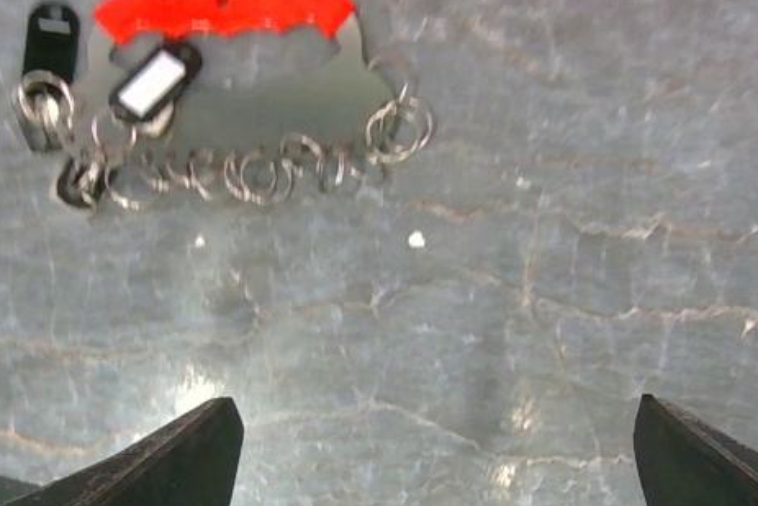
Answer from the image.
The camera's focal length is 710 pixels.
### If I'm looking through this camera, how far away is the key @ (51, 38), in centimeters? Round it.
around 32 centimetres

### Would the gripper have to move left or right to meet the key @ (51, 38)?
left

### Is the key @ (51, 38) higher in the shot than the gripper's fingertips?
yes

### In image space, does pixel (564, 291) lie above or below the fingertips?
above

